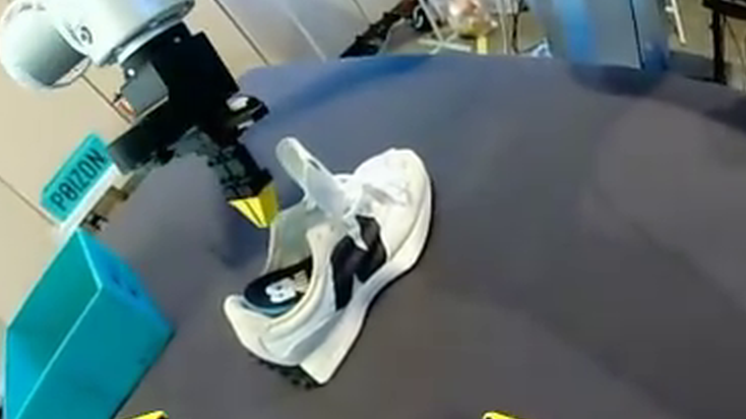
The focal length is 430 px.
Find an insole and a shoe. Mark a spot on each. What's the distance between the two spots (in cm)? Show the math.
Insole: pixel (275, 293), depth ≈ 40.9 cm
Shoe: pixel (356, 232), depth ≈ 42.5 cm
Offset in the image plane ≈ 9.9 cm
Depth offset = 42.5 - 40.9 = 1.6 cm
Total distance = sqrt(offset in the image plane^2 + depth offset^2) = sqrt(9.9^2 + 1.6^2) = 10.0 cm
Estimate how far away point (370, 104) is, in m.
0.700
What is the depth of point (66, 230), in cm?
170.6
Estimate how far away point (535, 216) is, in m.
0.403
